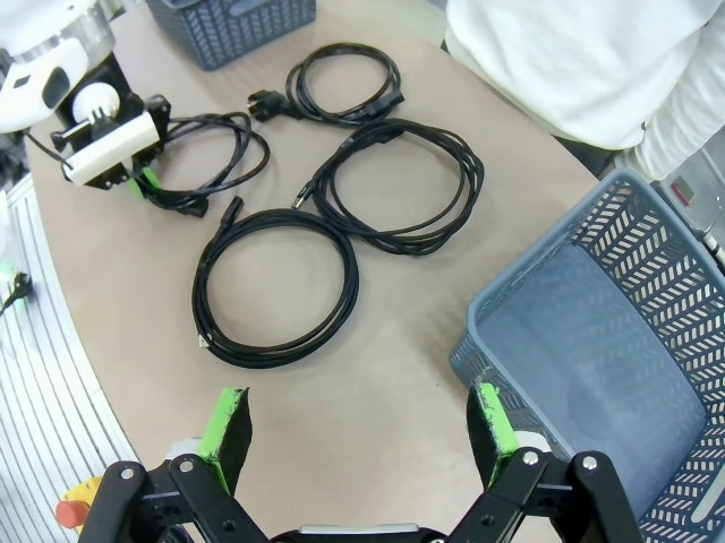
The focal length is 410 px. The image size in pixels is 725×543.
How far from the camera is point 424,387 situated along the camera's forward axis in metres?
0.364

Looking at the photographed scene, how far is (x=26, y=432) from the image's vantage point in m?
0.466

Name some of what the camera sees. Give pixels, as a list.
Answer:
- plug cable (341, 83)

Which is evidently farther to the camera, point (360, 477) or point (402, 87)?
point (402, 87)

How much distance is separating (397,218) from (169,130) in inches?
12.52

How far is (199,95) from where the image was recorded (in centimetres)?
49.7

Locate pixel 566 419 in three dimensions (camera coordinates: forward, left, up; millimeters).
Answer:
(346, -196, -134)

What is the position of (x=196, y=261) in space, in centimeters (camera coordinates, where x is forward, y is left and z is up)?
(40.9, 17.6, 2.0)

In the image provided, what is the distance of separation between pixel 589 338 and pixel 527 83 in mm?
315

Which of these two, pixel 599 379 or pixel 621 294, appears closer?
pixel 599 379

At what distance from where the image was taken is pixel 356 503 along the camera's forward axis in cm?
32.8

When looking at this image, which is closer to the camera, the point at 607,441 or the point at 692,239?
the point at 692,239

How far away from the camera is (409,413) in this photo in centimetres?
35.6

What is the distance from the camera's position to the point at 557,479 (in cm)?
8.6

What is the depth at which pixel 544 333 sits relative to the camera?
0.376 meters

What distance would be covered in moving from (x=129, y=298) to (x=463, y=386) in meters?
0.357

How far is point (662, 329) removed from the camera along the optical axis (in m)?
0.358

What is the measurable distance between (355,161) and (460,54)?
0.244 metres
